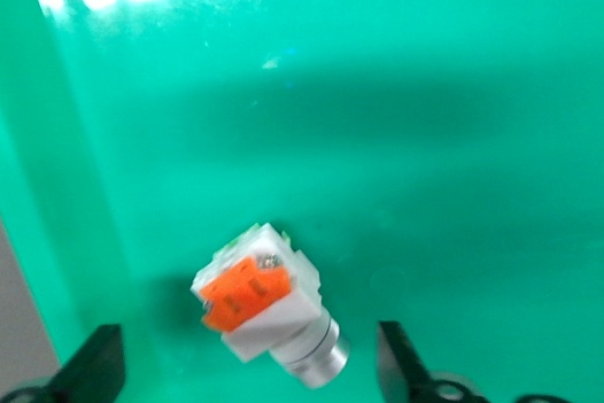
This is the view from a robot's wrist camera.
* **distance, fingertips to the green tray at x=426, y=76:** 4.7 inches
